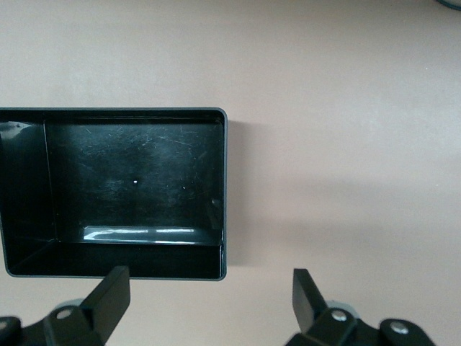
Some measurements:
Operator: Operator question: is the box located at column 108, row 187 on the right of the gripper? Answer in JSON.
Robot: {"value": false}
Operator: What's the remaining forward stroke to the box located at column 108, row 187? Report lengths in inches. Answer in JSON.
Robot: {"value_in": 13}
